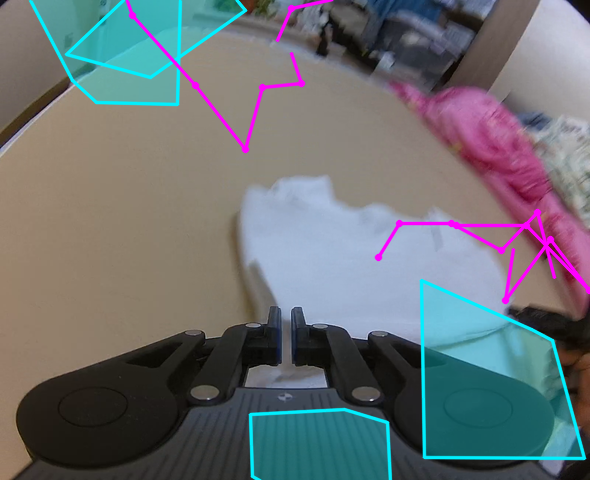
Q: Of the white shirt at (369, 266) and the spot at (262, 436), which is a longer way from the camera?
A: The white shirt at (369, 266) is the more distant one.
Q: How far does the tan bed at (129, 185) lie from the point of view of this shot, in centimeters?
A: Its depth is about 25.2 cm.
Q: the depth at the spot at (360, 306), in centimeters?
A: Approximately 22.7 cm.
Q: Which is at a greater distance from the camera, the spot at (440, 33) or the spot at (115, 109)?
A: The spot at (440, 33) is the more distant one.
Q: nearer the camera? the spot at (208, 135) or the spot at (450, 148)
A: The spot at (208, 135) is in front.
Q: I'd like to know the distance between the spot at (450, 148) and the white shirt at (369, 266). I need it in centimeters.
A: The distance is about 94.1 cm.
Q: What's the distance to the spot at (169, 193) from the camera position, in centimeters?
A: Close to 26.4 cm.
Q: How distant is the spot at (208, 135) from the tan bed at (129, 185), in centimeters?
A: Straight line: 14.7 cm.
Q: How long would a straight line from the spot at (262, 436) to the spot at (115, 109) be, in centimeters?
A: Just about 45.5 cm.
